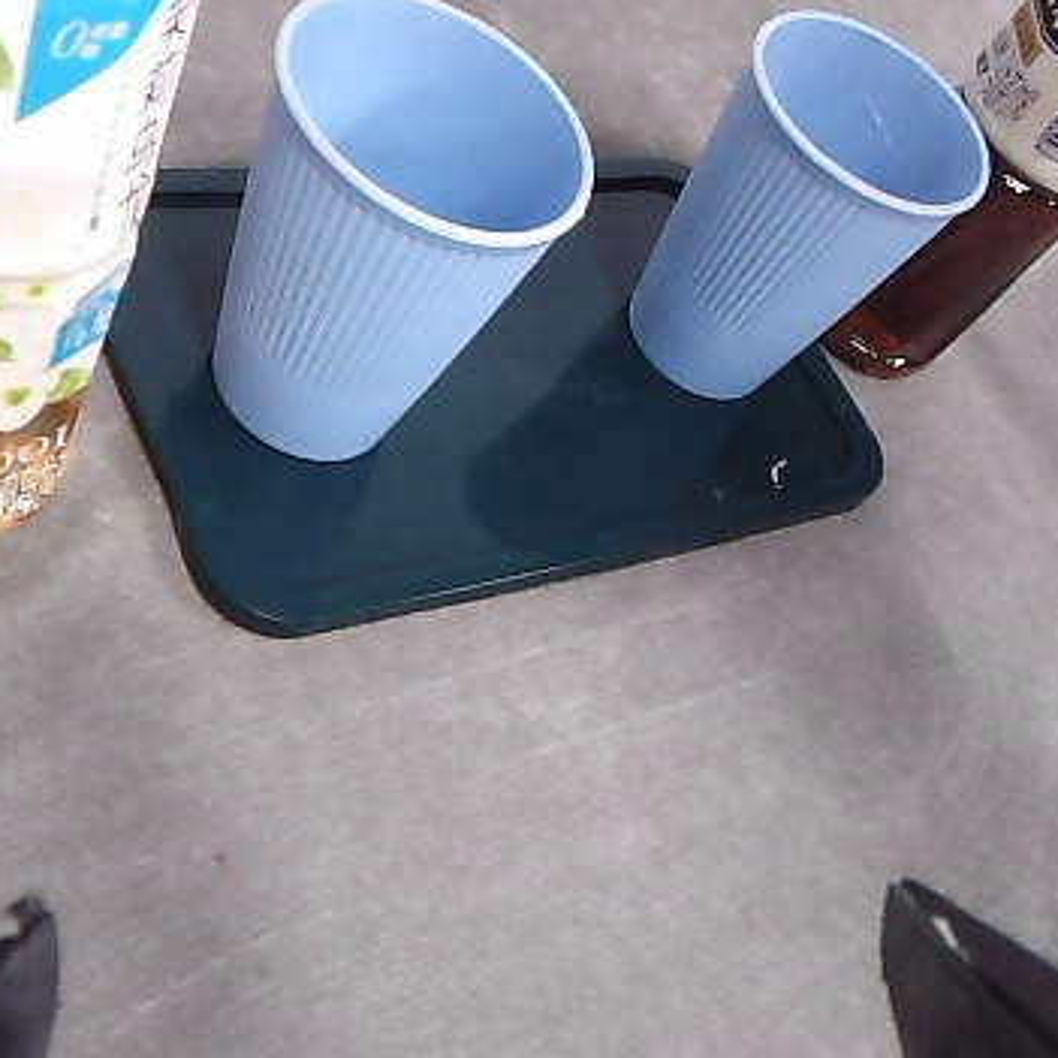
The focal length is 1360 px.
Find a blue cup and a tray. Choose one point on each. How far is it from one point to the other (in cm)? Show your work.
Blue cup: at (785, 254), depth ≈ 42.0 cm
Tray: at (550, 462), depth ≈ 43.6 cm
Offset in the image plane ≈ 9.4 cm
Depth offset = 43.6 - 42.0 = 1.6 cm
Straight-line distance = √(offset in the image plane² + depth offset²) = √(9.4² + 1.6²) = 9.5 cm
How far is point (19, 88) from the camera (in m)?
0.228
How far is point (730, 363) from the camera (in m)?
0.467
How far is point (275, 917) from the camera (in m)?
0.330
